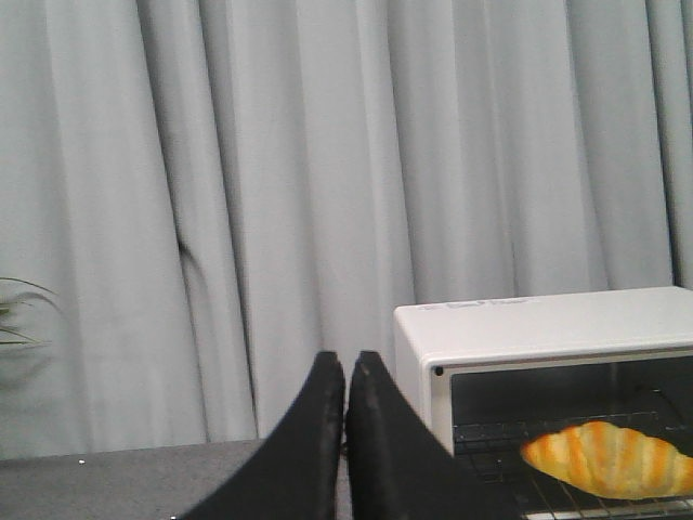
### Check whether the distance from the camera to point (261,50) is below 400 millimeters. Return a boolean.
False

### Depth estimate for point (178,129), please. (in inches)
Approx. 30.2 inches

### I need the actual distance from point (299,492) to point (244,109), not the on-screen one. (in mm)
Approx. 724 millimeters

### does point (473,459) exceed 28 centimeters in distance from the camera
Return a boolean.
True

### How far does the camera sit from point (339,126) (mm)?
Approx. 770 millimeters

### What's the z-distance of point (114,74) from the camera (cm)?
Approx. 73.7 centimeters

